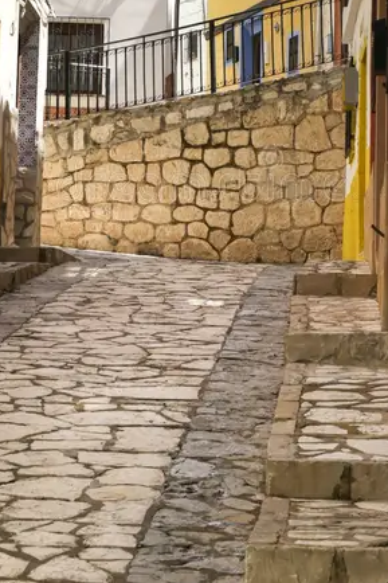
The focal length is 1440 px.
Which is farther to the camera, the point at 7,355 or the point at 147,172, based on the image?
the point at 147,172

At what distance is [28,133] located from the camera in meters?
16.8

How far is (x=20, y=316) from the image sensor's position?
36.6ft

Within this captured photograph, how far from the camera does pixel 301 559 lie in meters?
4.61

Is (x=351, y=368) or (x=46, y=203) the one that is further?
(x=46, y=203)

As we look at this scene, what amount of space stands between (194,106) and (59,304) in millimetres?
7006

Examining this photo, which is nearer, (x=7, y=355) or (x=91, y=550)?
(x=91, y=550)

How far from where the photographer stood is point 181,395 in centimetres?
830

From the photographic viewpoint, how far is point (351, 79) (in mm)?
15350

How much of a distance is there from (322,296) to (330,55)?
12498 mm

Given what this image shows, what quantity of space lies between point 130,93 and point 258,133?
5.58m

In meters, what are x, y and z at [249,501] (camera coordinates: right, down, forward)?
(0.24, 0.91, 6.38)

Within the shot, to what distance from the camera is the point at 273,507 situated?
5349mm

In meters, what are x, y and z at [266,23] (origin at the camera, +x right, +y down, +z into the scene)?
(1.60, -5.89, 31.36)

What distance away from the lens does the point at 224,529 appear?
600 centimetres

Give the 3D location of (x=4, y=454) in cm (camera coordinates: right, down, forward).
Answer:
(-92, 79, 708)

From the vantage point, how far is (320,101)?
59.1 feet

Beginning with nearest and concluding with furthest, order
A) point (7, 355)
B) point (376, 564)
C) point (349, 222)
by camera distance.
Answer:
1. point (376, 564)
2. point (7, 355)
3. point (349, 222)

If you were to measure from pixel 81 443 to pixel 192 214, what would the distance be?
11.1 m

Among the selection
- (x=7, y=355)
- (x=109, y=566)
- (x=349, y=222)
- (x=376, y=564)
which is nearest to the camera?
(x=376, y=564)

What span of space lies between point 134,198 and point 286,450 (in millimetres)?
12743

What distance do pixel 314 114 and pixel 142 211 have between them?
99.0 inches

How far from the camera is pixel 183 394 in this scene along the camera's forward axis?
833 cm
